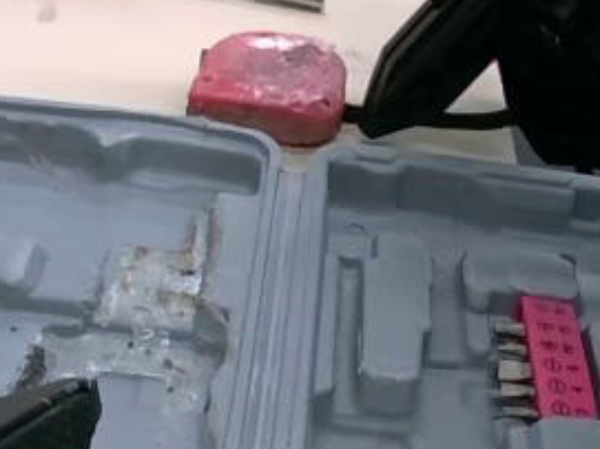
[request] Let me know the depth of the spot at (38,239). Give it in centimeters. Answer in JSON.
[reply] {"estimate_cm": 26.3}
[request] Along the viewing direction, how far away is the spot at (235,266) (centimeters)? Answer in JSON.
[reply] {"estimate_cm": 25.2}
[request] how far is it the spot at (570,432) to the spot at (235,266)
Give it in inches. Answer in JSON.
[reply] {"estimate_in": 4.1}
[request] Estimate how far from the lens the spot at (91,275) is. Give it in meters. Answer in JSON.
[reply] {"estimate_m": 0.252}
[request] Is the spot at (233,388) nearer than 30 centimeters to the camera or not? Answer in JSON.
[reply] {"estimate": true}
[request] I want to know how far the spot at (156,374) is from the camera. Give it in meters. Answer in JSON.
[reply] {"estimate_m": 0.225}
